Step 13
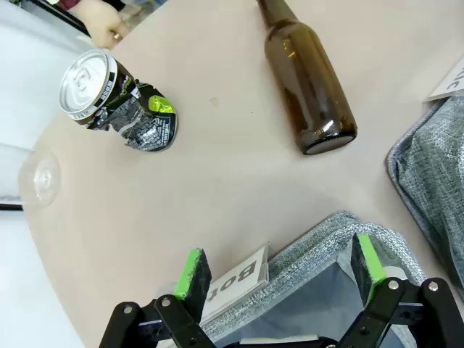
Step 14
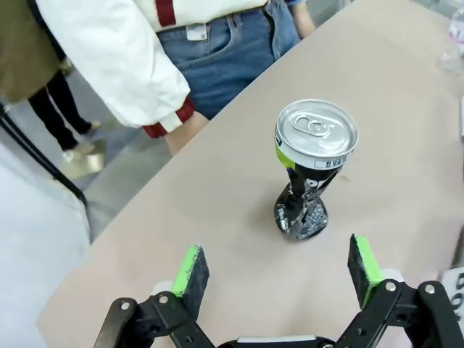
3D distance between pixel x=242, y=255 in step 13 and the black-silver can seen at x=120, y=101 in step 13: 18 cm.
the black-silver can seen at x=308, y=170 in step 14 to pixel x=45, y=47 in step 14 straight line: 143 cm.
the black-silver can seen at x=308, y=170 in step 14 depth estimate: 16 cm.
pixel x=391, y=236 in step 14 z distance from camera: 24 cm.
